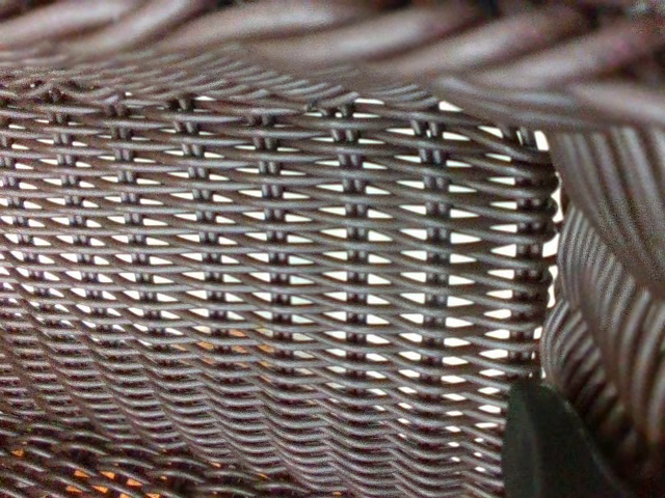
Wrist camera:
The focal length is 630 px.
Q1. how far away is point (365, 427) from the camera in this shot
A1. 7.7 in

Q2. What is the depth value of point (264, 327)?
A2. 7.5 in

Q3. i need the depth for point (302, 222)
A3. 6.9 in

